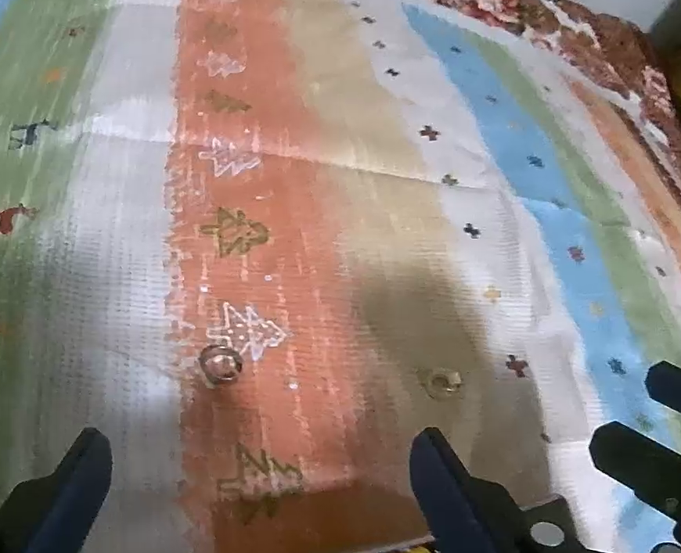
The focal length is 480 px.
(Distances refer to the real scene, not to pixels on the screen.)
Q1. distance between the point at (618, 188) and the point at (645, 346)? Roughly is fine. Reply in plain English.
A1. About 27 cm, straight-line.

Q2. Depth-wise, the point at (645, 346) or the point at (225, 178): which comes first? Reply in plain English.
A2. I'd say the point at (225, 178).

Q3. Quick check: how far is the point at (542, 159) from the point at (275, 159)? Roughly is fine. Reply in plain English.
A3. Best guess: 34 cm.

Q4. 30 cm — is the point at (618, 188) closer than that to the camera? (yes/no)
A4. no

